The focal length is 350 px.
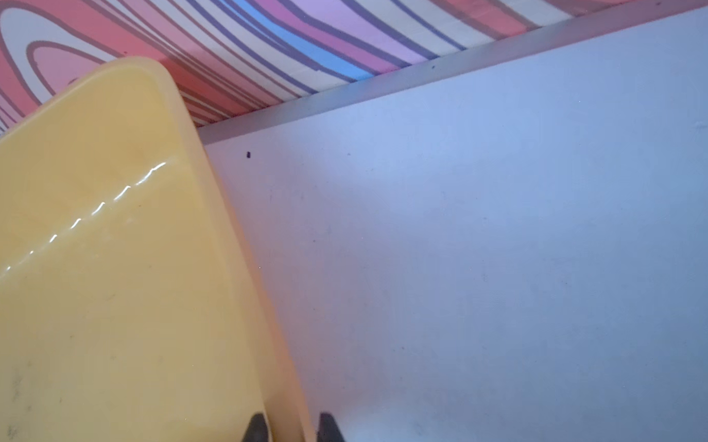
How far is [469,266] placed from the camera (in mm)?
169

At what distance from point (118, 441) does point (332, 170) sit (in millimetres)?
177

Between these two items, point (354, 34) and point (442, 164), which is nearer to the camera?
point (442, 164)

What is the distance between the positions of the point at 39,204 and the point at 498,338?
25.6 cm

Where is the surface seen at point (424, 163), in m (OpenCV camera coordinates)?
(0.035, -0.028, 0.197)

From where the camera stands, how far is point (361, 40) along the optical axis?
0.240m

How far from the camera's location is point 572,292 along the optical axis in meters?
0.158

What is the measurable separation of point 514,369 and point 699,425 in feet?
0.173

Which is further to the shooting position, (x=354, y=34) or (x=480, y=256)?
(x=354, y=34)

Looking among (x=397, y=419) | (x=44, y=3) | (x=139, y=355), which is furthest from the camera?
(x=44, y=3)

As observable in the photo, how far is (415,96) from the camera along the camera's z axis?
0.218 m

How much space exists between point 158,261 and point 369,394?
0.131 meters

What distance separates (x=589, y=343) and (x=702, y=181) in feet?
0.260

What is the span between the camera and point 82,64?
0.733 feet

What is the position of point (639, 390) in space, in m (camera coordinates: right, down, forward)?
(0.099, 0.057, 0.142)

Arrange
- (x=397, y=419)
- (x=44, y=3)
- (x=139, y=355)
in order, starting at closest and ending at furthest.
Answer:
(x=397, y=419), (x=139, y=355), (x=44, y=3)

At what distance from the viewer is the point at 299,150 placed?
0.714 feet

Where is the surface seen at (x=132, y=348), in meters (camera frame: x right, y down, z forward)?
(-0.123, 0.066, 0.170)

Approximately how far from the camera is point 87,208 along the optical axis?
19.3cm

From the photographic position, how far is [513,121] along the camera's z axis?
19.8 centimetres

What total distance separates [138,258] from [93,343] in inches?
2.09

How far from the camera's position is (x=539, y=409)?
14.3 cm
